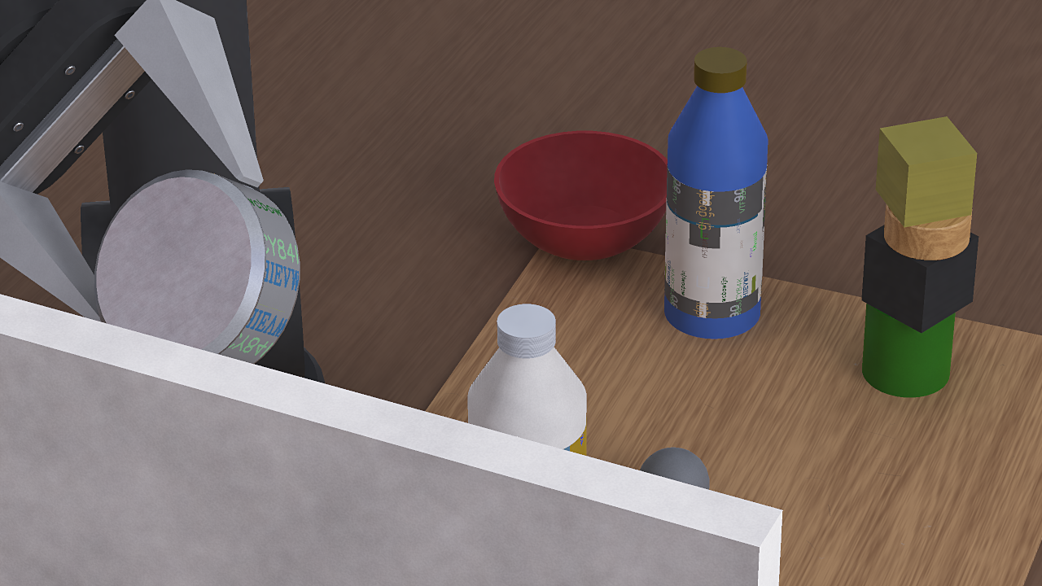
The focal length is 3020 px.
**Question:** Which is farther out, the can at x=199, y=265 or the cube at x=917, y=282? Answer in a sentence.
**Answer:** Between the can at x=199, y=265 and the cube at x=917, y=282, the greater distance from the camera belongs to the cube.

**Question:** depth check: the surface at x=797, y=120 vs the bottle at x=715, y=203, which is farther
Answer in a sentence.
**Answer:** As for the surface at x=797, y=120 and the bottle at x=715, y=203, the farther away is the surface at x=797, y=120.

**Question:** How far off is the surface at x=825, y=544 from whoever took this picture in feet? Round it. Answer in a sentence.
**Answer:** The surface at x=825, y=544 lies at roughly 5 feet from the camera.

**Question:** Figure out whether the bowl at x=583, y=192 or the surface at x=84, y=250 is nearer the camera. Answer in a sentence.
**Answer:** Between the surface at x=84, y=250 and the bowl at x=583, y=192, the one that comes first in depth is the surface at x=84, y=250.

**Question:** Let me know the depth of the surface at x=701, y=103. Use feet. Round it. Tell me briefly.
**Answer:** The surface at x=701, y=103 sits 6 feet from the camera.

